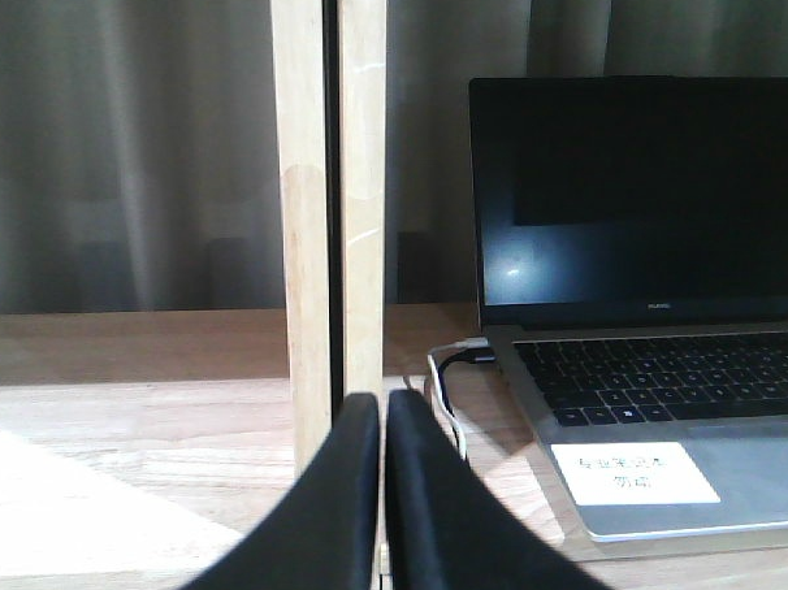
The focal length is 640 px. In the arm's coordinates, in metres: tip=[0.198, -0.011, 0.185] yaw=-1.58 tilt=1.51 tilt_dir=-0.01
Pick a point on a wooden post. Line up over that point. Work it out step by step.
Wooden post: pixel (363, 186)
Going straight down, the gripper lands at: (380, 434)
Gap right in the image ~ -0.004 m
Gap up in the image ~ 0.155 m
Image right, in the arm's axes = (cos(yaw), sin(yaw)) = (cos(-1.58), sin(-1.58)) = (-0.009, -1.000)
Image up, in the arm's axes = (-sin(yaw), cos(yaw)) = (1.000, -0.009)
Move = gap right * image right + gap up * image up = -0.004 * (-0.009, -1.000) + 0.155 * (1.000, -0.009) = (0.155, 0.003) m
New position = tip + move = (0.198, -0.011) + (0.155, 0.003) = (0.353, -0.008) m
Length of the move = sqrt(0.155**2 + 0.003**2) = 0.155 m
Lined up to begin with (within 0.02 m)? 0.155 >= 0.02, so no
